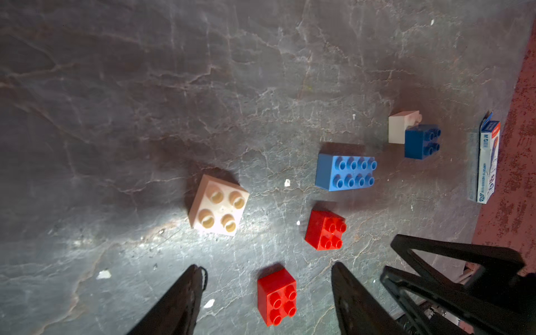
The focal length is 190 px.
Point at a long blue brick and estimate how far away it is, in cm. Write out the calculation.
Location: (343, 172)
Edge pixels: (345, 189), (347, 156)
Span in the image = √((347 - 345)² + (189 - 156)²) = 33 px
True span ≈ 3.1 cm
Depth = focal length × true span / span in the image = 190 × 3.1 / 33 = 17.8 cm
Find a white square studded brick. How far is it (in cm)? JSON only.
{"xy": [216, 211], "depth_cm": 12.6}
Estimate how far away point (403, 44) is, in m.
0.226
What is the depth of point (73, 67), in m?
0.097
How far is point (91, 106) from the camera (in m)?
0.103
